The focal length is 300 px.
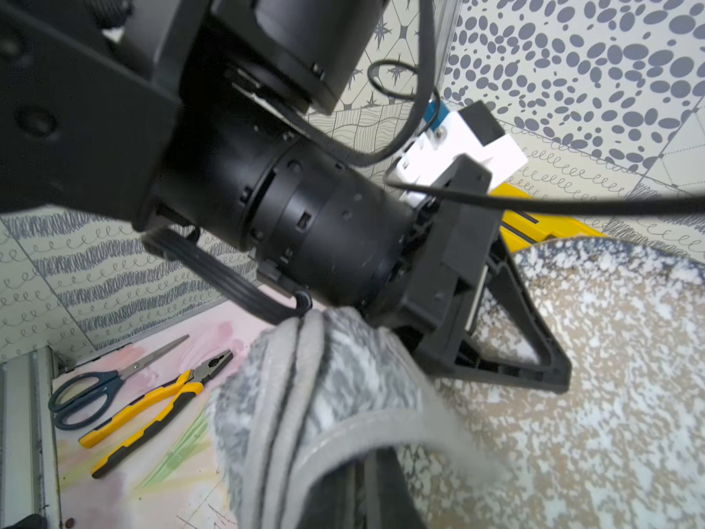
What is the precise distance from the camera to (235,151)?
10.1cm

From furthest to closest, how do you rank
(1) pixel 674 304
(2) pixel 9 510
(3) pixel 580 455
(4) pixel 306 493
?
(2) pixel 9 510
(1) pixel 674 304
(3) pixel 580 455
(4) pixel 306 493

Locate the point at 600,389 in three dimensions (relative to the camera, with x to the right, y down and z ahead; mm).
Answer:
(115, 54, 136)

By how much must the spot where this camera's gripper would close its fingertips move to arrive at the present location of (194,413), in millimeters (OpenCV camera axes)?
(-201, 126, 284)

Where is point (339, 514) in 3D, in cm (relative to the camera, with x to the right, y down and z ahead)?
(-0.2, 4.5, 5.7)

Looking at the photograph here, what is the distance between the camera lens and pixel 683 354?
0.476ft

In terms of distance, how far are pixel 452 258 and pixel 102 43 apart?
0.105 metres

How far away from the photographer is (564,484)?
0.120 meters

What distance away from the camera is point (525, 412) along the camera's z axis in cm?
13.2

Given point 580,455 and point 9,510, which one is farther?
point 9,510

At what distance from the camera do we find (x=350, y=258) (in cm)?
10.8

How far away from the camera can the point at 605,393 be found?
136mm

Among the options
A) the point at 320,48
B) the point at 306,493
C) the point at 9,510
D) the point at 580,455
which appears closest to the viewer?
the point at 306,493

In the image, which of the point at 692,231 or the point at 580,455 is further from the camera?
the point at 692,231

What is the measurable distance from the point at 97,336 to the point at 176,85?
20.81 inches

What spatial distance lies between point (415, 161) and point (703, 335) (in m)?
0.169

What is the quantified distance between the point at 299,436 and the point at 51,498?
42.2 centimetres

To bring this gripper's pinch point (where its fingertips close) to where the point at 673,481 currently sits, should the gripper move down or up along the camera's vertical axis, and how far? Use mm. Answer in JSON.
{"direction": "down", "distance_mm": 35}

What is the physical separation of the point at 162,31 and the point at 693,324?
0.250 m

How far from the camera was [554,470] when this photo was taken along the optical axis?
0.400 ft

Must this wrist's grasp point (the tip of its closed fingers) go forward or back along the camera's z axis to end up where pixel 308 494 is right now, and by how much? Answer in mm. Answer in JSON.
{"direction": "back", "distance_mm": 36}

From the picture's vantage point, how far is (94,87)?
0.069 m

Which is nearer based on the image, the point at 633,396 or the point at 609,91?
the point at 633,396

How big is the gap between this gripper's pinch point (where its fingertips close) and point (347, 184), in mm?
79

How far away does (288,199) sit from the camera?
0.104 m

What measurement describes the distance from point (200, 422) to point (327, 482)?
383mm

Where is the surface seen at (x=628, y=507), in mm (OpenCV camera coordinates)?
(108, 89, 116)
